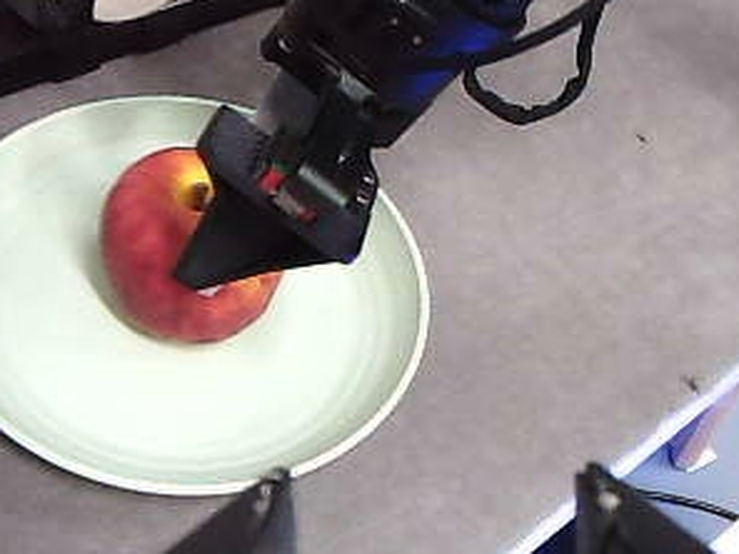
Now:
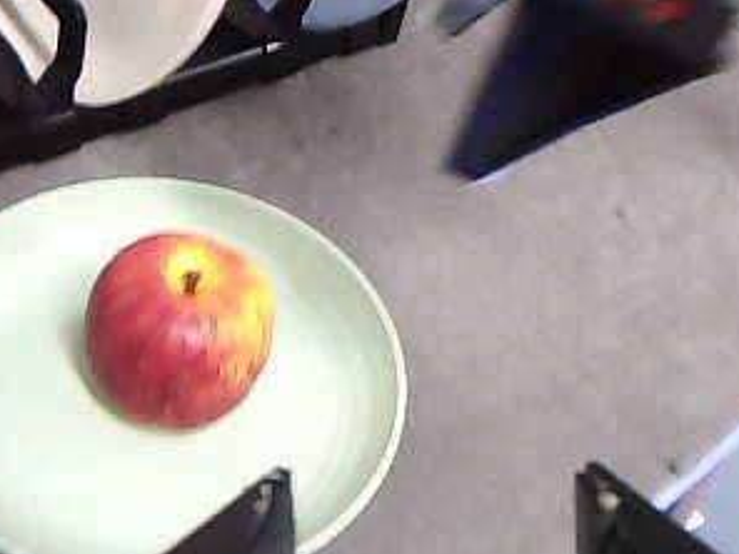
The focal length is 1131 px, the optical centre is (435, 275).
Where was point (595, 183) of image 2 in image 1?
[615, 107]
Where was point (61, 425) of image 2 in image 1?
[86, 336]
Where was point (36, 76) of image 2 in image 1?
out of view
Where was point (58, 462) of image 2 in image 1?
[84, 372]
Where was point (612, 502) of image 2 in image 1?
on the gripper
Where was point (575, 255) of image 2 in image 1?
[595, 178]
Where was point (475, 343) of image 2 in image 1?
[495, 262]
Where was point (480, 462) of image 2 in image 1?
[500, 378]
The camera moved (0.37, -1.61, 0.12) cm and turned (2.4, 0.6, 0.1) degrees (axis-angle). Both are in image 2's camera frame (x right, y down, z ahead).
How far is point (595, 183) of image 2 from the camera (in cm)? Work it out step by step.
Match in image 1: (615, 107)
Lens distortion: small
Without the rotation = (615, 107) rotated by (-2.4, -0.6, -0.1) degrees = (602, 155)
Disparity in y = 155 - 183 = -28 px
Pixels from centre = 155 - 275 = -120 px
Depth = (focal length * move down - pixels from centre * move ahead) / disparity = (1131 * (-1.61) - (-120) * 0.12) / (-28) = (-1820.91 - (-14.4)) / (-28) = -1806.51 / (-28) = 64.5 cm
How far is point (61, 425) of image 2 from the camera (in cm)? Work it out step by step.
Match in image 1: (86, 336)
Lens distortion: small
Without the rotation = (86, 336) rotated by (-2.4, -0.6, -0.1) degrees = (72, 385)
Disparity in y = 385 - 425 = -40 px
Pixels from centre = 385 - 275 = 110 px
Depth = (focal length * move down - pixels from centre * move ahead) / disparity = (1131 * (-1.61) - 110 * 0.12) / (-40) = (-1820.91 - 13.2) / (-40) = -1834.11 / (-40) = 45.9 cm
